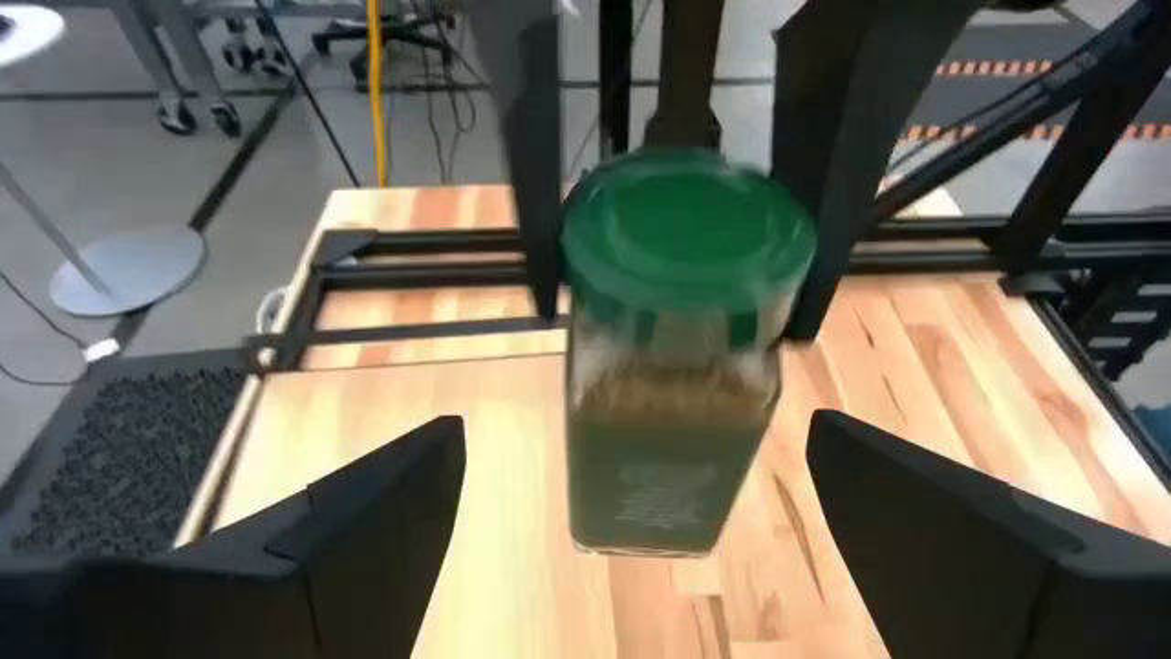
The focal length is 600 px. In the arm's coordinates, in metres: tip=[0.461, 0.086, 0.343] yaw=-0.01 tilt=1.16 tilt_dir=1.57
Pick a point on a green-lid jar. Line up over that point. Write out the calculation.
Green-lid jar: at (677, 348)
Spot straight below the gripper: (645, 439)
Gap right in the image ≈ 0.005 m
Gap up in the image ≈ 0.005 m
Image right, in the arm's axes = (cos(yaw), sin(yaw)) = (cos(-0.01), sin(-0.01)) = (1.000, -0.010)
Image up, in the arm's axes = (-sin(yaw), cos(yaw)) = (0.010, 1.000)
Move = gap right × image right + gap up × image up = 0.005 × (1.000, -0.010) + 0.005 × (0.010, 1.000) = (0.005, 0.005) m
Target = tip + move = (0.461, 0.086) + (0.005, 0.005) = (0.466, 0.091) m
Length of the move = √(0.005² + 0.005²) = 0.007 m
Lined up before the move (within 0.02 m)? 0.007 < 0.02, so yes
